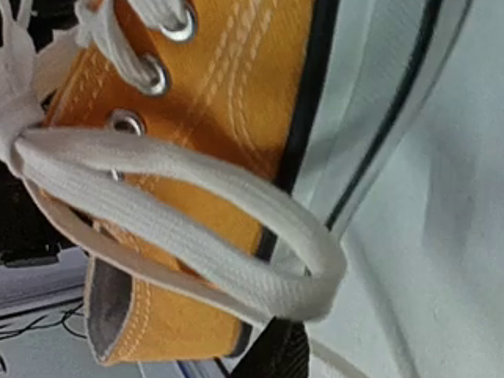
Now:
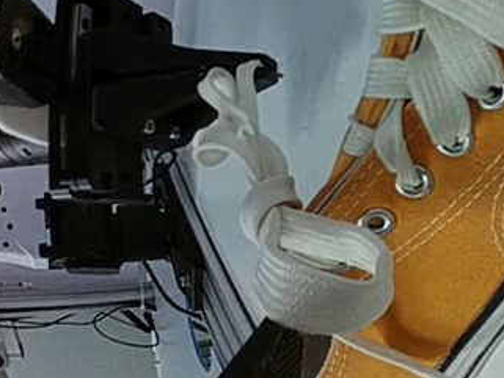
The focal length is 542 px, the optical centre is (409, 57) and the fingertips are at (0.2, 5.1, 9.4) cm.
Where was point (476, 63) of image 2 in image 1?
out of view
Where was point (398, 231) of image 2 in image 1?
[151, 137]
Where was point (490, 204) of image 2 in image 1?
[226, 102]
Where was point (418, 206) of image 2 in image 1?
[161, 105]
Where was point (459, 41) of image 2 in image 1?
out of view
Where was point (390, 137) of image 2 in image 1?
[101, 21]
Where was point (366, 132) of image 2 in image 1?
[88, 18]
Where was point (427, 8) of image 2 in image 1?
out of view
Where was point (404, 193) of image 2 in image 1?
[142, 91]
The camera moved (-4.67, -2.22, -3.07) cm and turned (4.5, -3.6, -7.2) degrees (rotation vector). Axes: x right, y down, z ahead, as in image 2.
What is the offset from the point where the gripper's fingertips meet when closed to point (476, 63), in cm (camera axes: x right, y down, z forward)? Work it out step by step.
In image 1: out of view, so can't triangulate
Depth ≈ 11.8 cm
Right of the camera = (x - centre x) × depth / focal length = (476 - 409) × 11.8 / 542 = 1.5 cm
Down from the camera = (y - centre y) × depth / focal length = (63 - 57) × 11.8 / 542 = 0.1 cm
Offset = (right, down, depth) - fingertips = (1.5, 0.1, 11.8) - (0.2, 5.1, 9.4) = (1.3, -5.0, 2.4) cm
Between the fingers? no
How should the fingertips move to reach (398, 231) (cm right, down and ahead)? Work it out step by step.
In image 1: (151, 137)
Lens distortion: too large to triangulate
Depth ≈ 13.7 cm
Right of the camera ≈ -0.3 cm
Down from the camera ≈ 4.6 cm
Offset = (right, down, depth) - fingertips = (-0.3, 4.6, 13.7) - (0.2, 5.1, 9.4) = (-0.5, -0.5, 4.3) cm
Between the fingers? no
